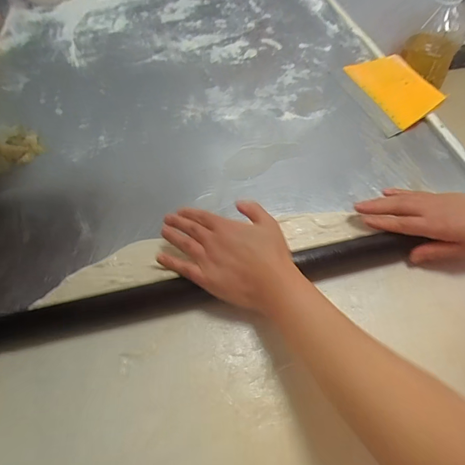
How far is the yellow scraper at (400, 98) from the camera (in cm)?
59.9
